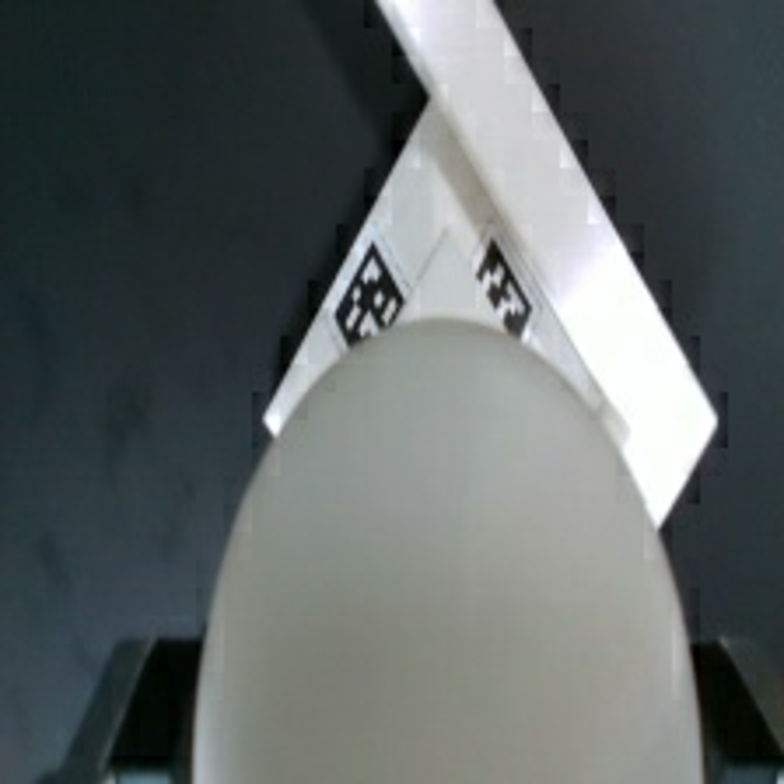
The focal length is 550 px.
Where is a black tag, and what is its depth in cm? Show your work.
Pixel: (372, 299)
Edges: (337, 308), (390, 281)
Size in pixels = √((390 − 337)² + (308 − 281)²) = 59 px
Physical size ≈ 2.0 cm
Distance from the camera = focal length × physical size ÷ size in pixels = 550 × 2.0 ÷ 59 = 18.6 cm
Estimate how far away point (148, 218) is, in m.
0.197
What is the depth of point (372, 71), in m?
0.192
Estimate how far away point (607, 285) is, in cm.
17.0
